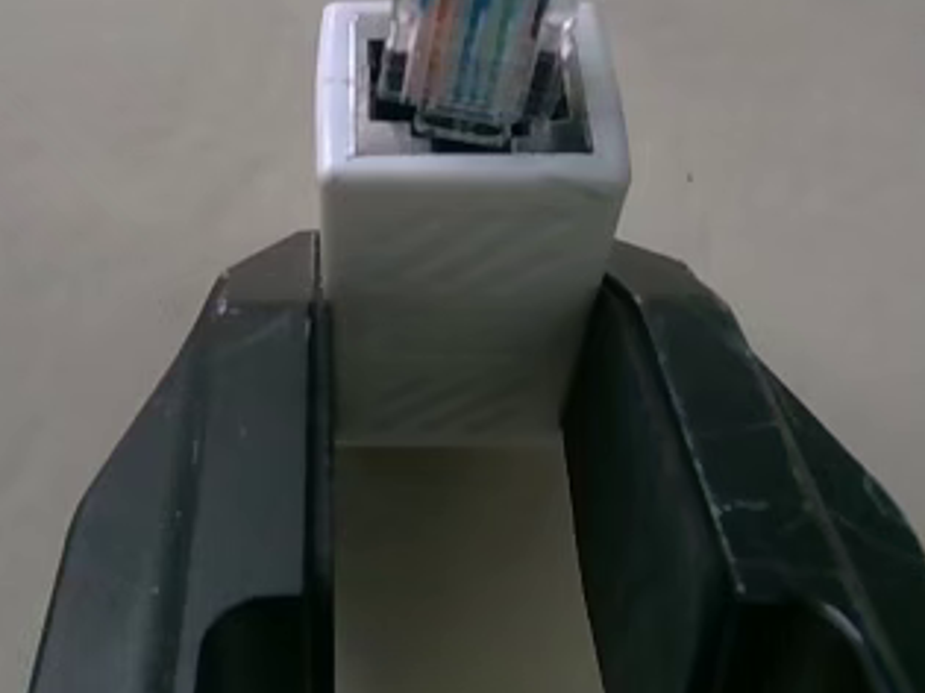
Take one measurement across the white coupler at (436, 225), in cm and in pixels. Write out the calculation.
True size ≈ 2.0 cm
Edge pixels: (322, 224), (619, 228)
Size in the image = √((619 - 322)² + (228 - 224)²) = 297 px
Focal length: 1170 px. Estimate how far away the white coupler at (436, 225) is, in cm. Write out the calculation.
Distance = focal length · true size / size in the image = 1170 · 2.0 / 297 = 7.9 cm
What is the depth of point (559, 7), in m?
0.07
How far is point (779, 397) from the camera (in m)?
0.07
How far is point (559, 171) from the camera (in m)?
0.08
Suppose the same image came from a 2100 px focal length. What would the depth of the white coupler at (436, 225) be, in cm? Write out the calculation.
Distance = focal length · true size / size in the image = 2100 · 2.0 / 297 = 14.1 cm
